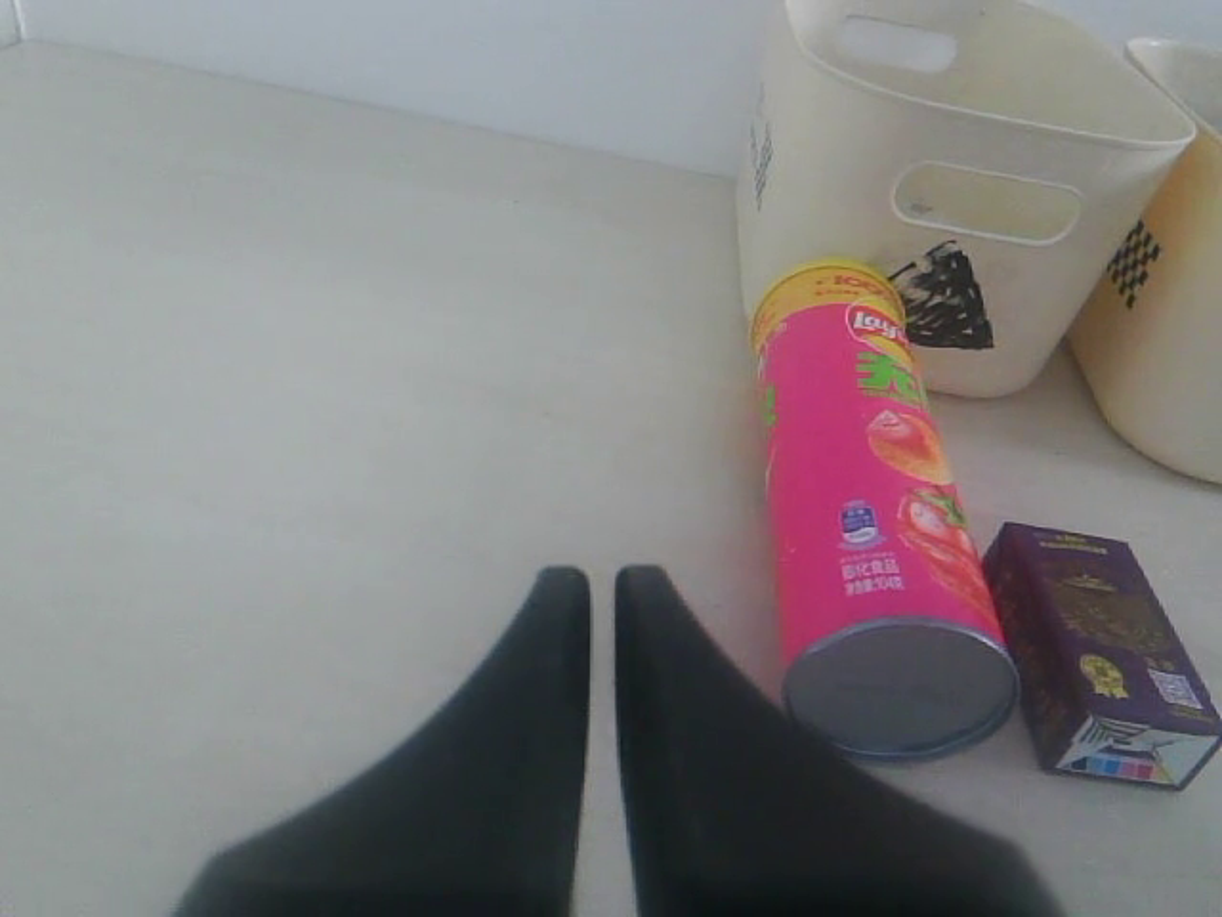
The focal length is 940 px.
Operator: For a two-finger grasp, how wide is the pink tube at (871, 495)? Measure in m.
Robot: 0.063
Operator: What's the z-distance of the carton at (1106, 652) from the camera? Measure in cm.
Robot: 30.2
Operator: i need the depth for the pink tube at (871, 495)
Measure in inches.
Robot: 12.0
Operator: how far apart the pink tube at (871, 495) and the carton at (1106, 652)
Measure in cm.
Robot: 8.8
